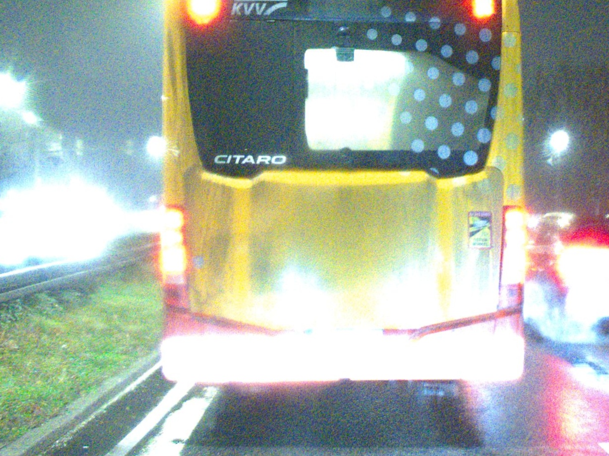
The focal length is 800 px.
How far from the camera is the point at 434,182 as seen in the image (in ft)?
17.5

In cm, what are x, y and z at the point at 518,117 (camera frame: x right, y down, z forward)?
(144, -71, 532)

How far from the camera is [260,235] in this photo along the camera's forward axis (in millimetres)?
5388

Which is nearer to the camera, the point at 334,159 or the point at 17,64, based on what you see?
the point at 334,159

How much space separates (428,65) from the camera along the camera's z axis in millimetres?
5340

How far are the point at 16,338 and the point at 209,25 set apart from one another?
4507mm

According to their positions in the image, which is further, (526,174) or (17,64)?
(17,64)

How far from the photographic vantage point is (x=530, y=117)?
209 inches

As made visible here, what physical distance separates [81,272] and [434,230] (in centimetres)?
786

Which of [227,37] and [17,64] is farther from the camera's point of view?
[17,64]

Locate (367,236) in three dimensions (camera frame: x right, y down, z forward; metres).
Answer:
(0.42, 0.05, 5.33)

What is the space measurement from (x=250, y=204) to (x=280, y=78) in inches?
32.4

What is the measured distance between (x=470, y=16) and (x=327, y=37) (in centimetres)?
97

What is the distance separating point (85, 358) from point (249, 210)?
327 centimetres

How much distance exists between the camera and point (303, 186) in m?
5.37

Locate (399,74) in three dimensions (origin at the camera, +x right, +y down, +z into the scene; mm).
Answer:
(635, -976, 5306)

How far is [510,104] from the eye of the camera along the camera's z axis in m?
5.30

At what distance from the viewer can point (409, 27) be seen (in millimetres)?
5352

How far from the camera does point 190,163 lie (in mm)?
5425

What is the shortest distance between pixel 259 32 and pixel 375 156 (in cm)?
110

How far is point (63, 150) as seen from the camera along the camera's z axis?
61851 mm
